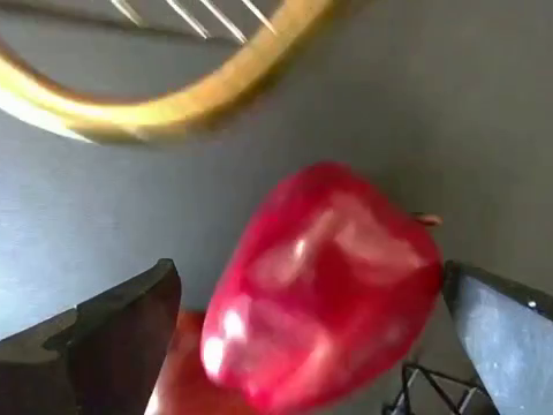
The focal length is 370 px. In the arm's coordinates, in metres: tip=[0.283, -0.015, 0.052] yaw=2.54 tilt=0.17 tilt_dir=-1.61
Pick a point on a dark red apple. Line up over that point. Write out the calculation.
Dark red apple: at (324, 289)
Spot straight below the gripper: (315, 276)
Error right in the image ≈ 0.003 m
Error up in the image ≈ -0.003 m
Image right, in the arm's axes = (cos(yaw), sin(yaw)) = (cos(2.54), sin(2.54)) = (-0.824, 0.566)
Image up, in the arm's axes = (-sin(yaw), cos(yaw)) = (-0.566, -0.824)
Move = error right × image right + error up × image up = 0.003 × (-0.824, 0.566) + (-0.003) × (-0.566, -0.824) = (-0.001, 0.004) m
Target = tip + move = (0.283, -0.015) + (-0.001, 0.004) = (0.282, -0.011) m
Length of the move = √((-0.001)² + 0.004²) = 0.004 m
Lined up before moving (within 0.02 m)? 0.004 < 0.02, so yes
